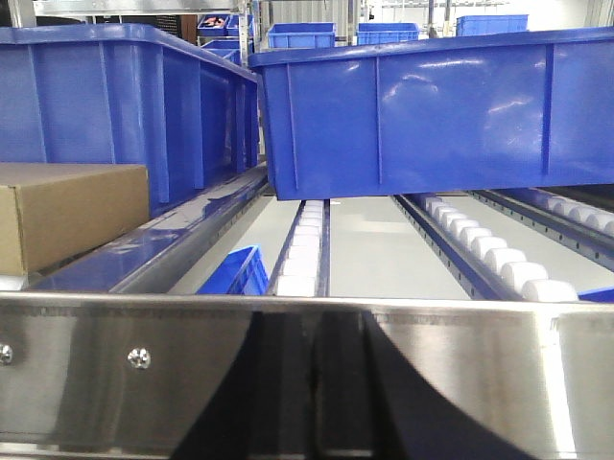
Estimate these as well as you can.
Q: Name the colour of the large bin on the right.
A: Blue
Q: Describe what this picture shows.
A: Large blue plastic bins and a brown cardboard box sit on a metal rack with rows of white rollers, with more blue bins on shelving behind.
Q: distance from camera to the spot at (x=164, y=240) (mm)? Tell me briefly.
A: Somewhere near 288 mm.
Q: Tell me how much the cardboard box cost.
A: Can't tell from the photo
Q: Work out how much farther the spot at pixel (x=443, y=64) lies from the camera than the spot at pixel (x=550, y=369) does. (in mm) Answer in a sentence.
A: Depth difference is 342 mm.
